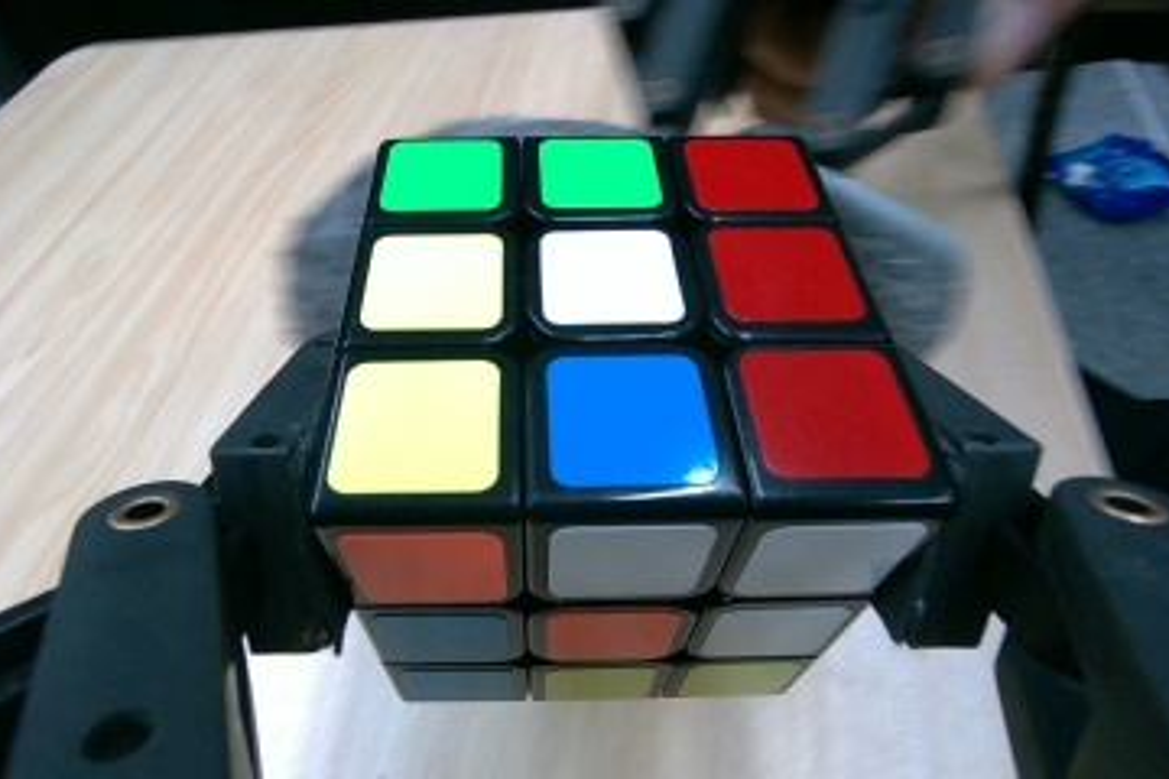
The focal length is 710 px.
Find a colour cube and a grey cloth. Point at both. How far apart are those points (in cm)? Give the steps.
Colour cube: pixel (634, 485), depth ≈ 6.9 cm
Grey cloth: pixel (907, 251), depth ≈ 11.4 cm
Gap in the image plane ≈ 5.9 cm
Depth gap = 11.4 - 6.9 = 4.5 cm
Straight-line distance = √(gap in the image plane² + depth gap²) = √(5.9² + 4.5²) = 7.4 cm
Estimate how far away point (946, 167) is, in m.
0.308
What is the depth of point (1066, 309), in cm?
118.6
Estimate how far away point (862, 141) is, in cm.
13.3
